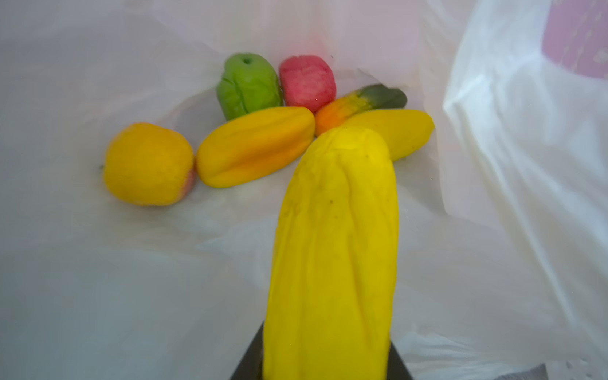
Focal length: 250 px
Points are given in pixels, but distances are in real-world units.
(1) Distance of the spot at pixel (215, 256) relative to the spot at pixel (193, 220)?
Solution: 1.6 inches.
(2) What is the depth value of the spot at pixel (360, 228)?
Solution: 2.9 inches.
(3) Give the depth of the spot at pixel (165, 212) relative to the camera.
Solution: 9.1 inches.
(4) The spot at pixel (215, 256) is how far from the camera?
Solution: 8.3 inches.
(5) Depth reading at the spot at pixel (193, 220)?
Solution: 9.0 inches.
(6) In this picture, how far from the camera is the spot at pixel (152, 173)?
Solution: 7.9 inches.
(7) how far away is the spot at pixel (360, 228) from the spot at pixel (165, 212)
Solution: 8.4 inches.
